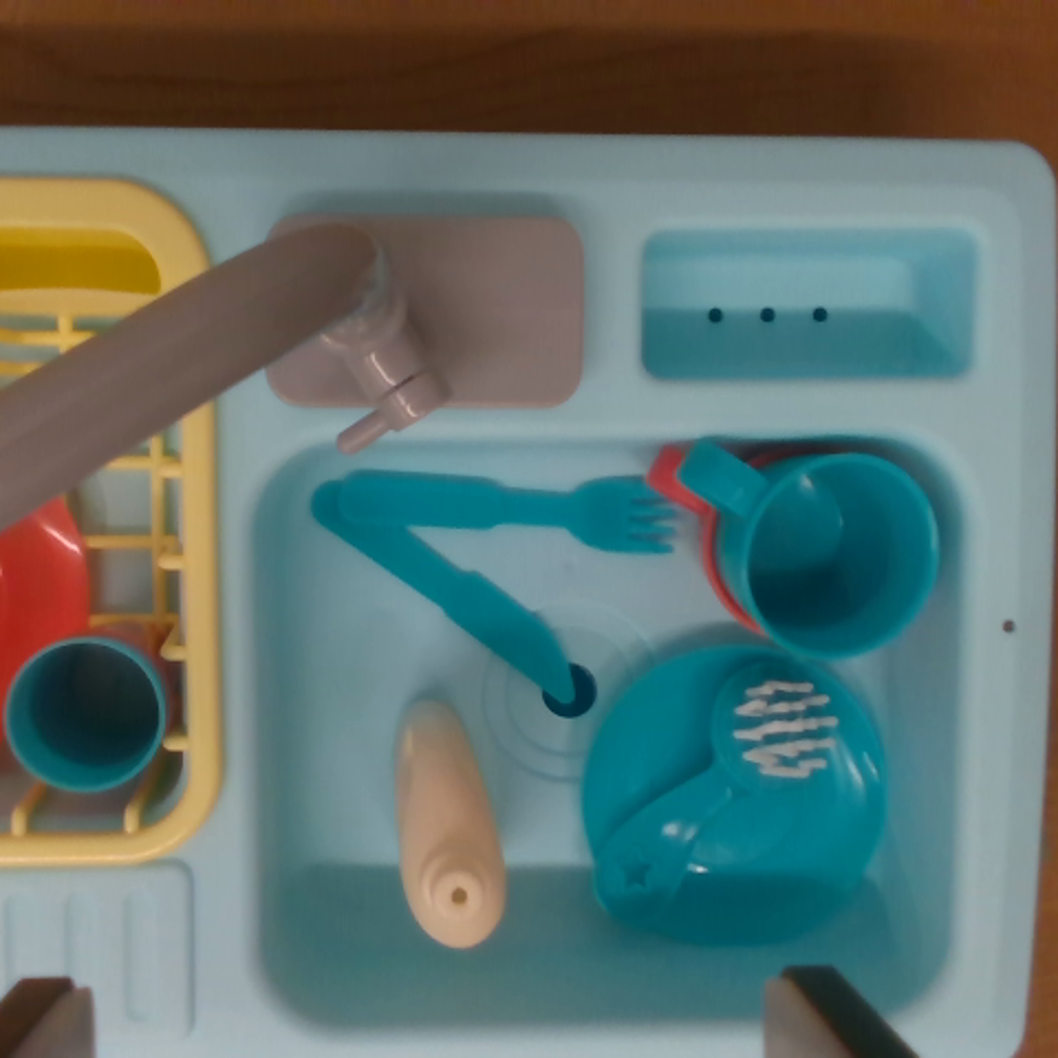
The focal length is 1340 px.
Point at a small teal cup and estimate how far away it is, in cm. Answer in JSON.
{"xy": [829, 538], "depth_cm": 41.7}
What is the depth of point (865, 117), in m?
0.471
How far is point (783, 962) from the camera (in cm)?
42.9
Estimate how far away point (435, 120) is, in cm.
46.4
